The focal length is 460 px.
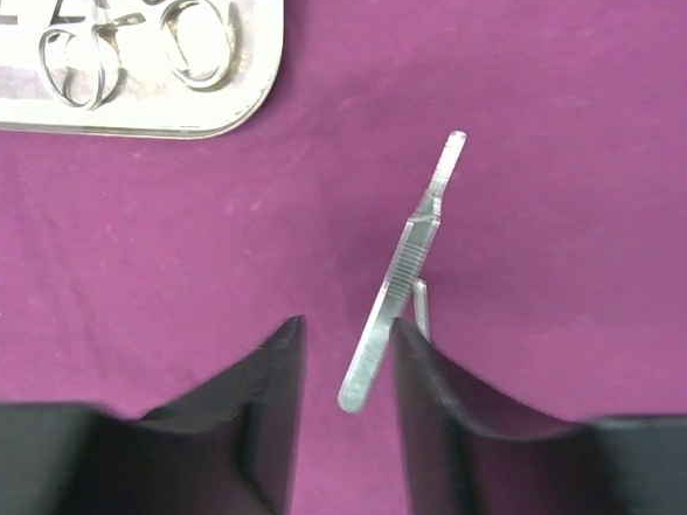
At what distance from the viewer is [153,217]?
185 millimetres

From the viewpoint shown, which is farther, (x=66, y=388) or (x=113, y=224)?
(x=66, y=388)

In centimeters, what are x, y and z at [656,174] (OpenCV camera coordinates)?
(10.2, -2.7, 14.8)

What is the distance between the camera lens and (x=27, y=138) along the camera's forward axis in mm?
183

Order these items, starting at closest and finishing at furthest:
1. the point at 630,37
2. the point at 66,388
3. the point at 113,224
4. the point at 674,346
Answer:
the point at 630,37
the point at 674,346
the point at 113,224
the point at 66,388

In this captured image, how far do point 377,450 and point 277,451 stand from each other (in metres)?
0.121

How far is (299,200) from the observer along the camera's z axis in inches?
6.77

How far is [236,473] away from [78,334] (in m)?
0.182

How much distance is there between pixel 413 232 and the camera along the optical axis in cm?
16.8

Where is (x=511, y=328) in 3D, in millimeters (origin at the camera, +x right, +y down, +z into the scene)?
(64, 27, 174)

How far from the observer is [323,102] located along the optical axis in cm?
15.9

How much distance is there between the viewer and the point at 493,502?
0.054 meters

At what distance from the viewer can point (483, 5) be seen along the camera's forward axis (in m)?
0.141

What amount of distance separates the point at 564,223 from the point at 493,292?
0.114 feet

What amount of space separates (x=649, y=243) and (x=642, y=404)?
0.221ft

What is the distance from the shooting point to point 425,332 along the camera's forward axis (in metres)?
0.181

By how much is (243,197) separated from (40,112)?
8.4cm

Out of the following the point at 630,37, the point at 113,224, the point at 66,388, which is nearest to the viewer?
the point at 630,37

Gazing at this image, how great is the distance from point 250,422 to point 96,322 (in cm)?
16.6

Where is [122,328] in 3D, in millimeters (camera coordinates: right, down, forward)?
(-99, 32, 206)

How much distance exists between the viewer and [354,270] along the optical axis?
17.7 cm

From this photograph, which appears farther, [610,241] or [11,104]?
[11,104]

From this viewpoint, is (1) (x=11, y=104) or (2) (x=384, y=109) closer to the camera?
(2) (x=384, y=109)
